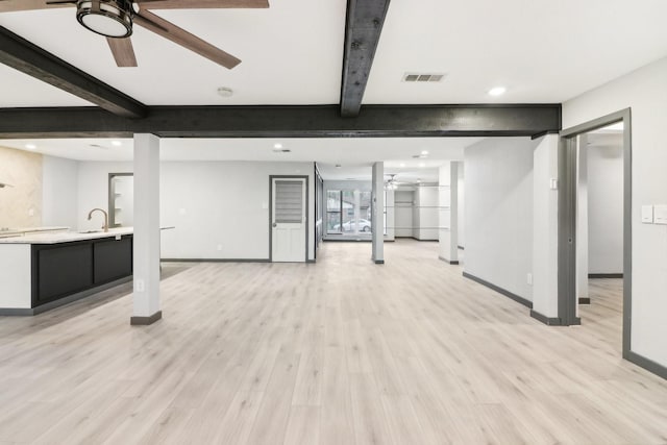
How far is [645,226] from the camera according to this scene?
249cm

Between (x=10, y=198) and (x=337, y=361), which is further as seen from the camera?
(x=10, y=198)

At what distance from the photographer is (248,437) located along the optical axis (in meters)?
1.70

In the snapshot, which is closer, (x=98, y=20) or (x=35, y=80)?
(x=98, y=20)

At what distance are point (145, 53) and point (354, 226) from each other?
36.6 ft

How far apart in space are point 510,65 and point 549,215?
69.3 inches

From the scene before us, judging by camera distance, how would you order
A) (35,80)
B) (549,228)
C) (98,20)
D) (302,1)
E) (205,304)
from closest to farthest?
(98,20), (302,1), (35,80), (549,228), (205,304)

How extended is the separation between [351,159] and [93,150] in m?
5.17

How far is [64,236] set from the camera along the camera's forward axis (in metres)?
4.42

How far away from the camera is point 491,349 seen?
2.81 metres

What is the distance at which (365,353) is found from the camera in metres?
2.73

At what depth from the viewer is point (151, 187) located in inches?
139

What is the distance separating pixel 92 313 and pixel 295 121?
3.36 meters

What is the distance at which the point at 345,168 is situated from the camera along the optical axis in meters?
8.80

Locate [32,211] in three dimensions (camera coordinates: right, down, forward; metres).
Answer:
(-6.01, -0.23, 6.35)

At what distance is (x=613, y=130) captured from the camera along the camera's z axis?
4.12m

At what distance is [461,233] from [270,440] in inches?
380

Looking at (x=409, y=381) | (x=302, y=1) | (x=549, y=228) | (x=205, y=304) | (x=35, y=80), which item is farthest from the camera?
(x=205, y=304)

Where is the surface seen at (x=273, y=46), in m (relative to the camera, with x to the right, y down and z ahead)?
(-0.42, -1.23, 2.21)

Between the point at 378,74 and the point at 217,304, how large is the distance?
3358mm

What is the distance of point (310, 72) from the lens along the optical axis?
103 inches

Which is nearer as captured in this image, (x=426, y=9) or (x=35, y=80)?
(x=426, y=9)

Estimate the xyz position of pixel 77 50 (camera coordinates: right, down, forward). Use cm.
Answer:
(-183, -123, 227)
